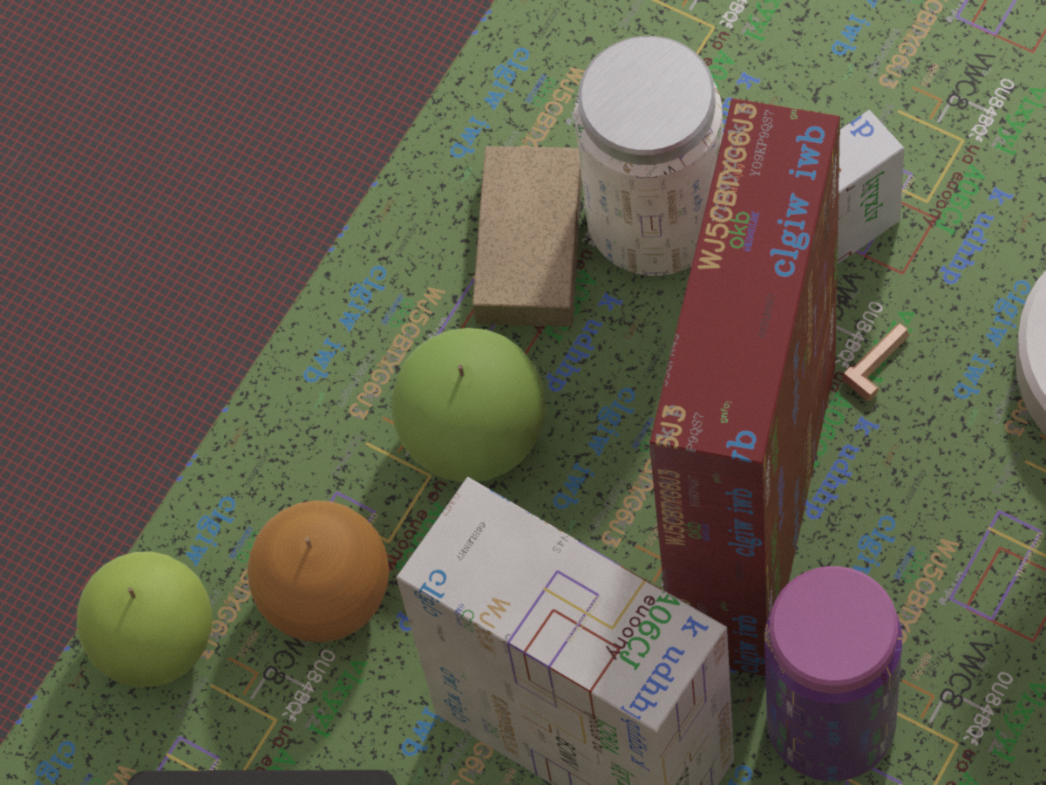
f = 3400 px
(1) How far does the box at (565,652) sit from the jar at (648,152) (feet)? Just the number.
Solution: 1.0
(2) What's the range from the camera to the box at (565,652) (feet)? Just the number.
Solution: 5.3
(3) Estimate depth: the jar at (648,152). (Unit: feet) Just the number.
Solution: 5.9
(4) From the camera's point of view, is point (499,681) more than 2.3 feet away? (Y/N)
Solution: Y
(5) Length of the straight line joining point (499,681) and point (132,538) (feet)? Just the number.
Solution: 4.0
